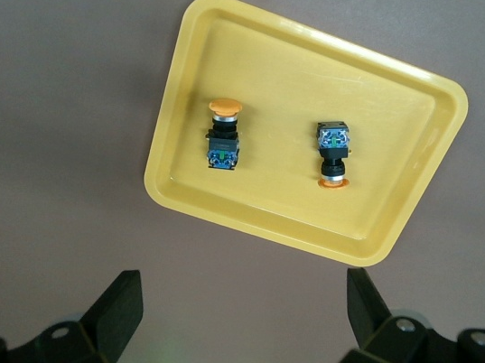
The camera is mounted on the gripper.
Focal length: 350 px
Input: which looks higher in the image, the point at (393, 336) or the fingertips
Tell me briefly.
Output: In the image, the fingertips appear higher than the point at (393, 336).
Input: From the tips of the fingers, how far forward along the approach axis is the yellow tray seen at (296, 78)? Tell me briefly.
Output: Approximately 26.1 cm.
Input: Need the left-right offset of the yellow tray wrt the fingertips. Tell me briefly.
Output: Best guess: 4.7 cm to the right.
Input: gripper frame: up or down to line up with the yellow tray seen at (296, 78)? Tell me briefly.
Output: It's up.
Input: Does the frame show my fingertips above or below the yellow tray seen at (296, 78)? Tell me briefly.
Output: In the frame, the fingertips are below the yellow tray seen at (296, 78).
